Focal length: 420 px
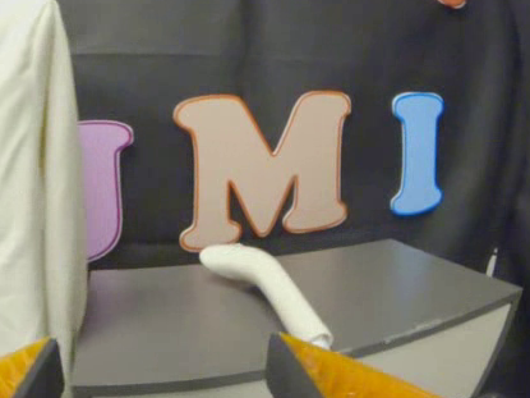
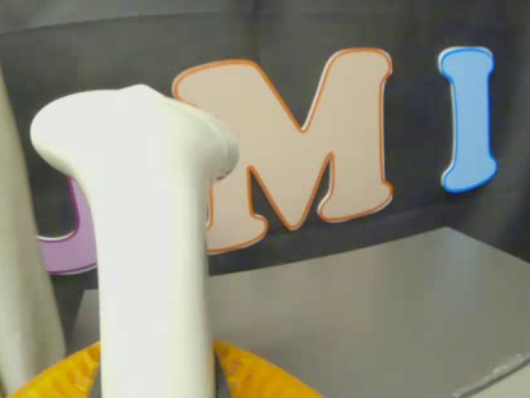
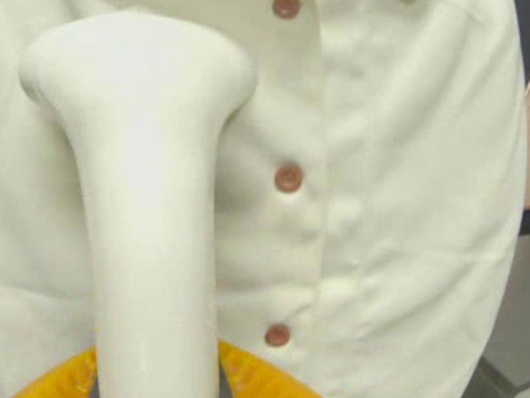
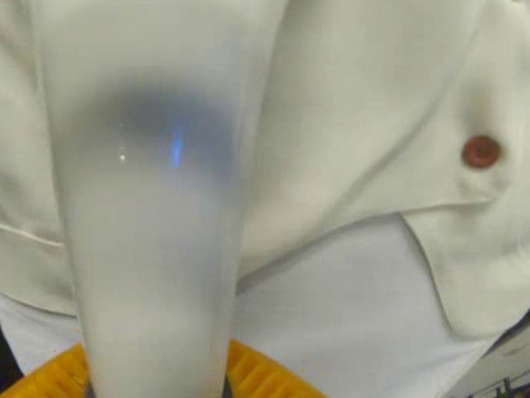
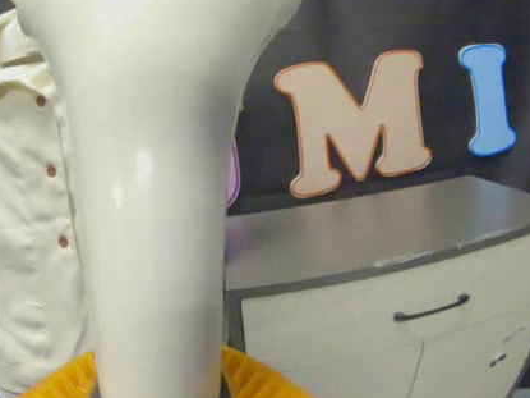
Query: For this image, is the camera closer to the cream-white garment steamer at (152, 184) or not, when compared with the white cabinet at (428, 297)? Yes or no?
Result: Yes
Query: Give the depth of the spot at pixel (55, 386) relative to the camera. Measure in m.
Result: 0.097 metres
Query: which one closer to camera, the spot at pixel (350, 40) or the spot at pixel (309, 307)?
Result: The spot at pixel (309, 307)
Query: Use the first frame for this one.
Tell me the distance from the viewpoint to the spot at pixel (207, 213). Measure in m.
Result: 0.763 metres
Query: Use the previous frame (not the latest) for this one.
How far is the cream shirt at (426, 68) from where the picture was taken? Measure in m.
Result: 0.132 metres
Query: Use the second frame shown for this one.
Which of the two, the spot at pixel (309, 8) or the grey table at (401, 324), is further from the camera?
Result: The spot at pixel (309, 8)
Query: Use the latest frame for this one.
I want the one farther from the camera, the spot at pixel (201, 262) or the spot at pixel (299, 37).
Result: The spot at pixel (299, 37)
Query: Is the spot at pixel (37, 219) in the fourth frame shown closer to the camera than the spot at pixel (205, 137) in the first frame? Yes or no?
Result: Yes
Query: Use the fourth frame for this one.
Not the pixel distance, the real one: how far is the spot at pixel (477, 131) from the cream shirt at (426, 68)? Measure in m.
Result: 0.035 metres
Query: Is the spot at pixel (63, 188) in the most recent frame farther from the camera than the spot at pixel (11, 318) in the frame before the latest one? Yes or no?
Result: Yes
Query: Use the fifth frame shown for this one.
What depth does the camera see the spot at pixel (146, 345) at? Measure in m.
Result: 0.088 metres
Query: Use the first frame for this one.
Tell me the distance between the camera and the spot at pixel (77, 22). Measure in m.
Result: 0.606 metres
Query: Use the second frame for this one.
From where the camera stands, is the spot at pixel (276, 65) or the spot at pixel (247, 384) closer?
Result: The spot at pixel (247, 384)
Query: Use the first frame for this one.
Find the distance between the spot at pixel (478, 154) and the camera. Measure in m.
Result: 0.981 metres
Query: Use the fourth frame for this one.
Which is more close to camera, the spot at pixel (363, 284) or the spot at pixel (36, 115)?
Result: The spot at pixel (36, 115)
